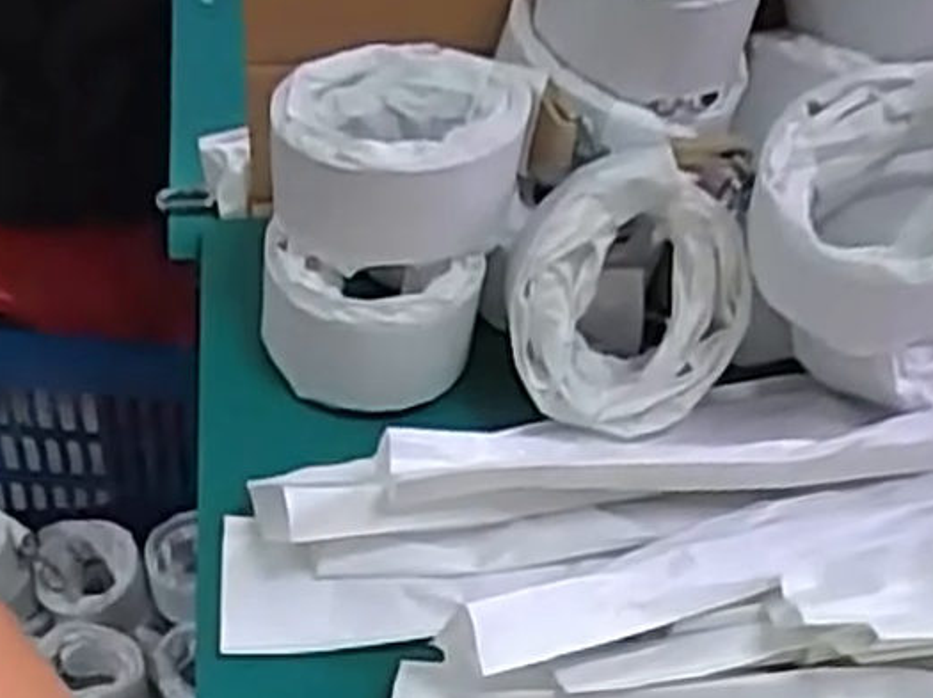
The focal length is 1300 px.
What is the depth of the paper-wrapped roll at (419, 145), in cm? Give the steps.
Edge pixels: (269, 131), (530, 131)
Physical span ~ 10.1 cm
Apparent span = 530 - 269 = 261 px
Distance from the camera = focal length * physical span / apparent span = 1300 * 10.1 / 261 = 50.3 cm
